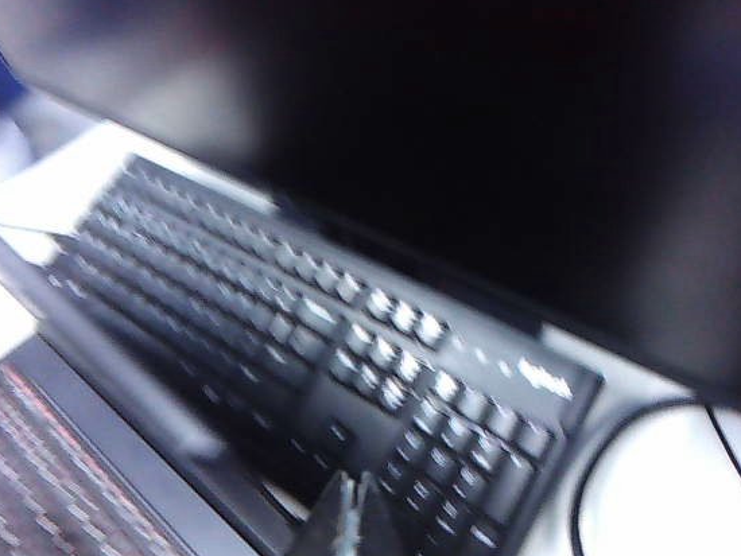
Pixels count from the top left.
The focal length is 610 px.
gripper advance to level with the keyboard near <310, 353>	9.5 inches
gripper lateral delta to the keyboard near <310, 353>	left 2.4 inches
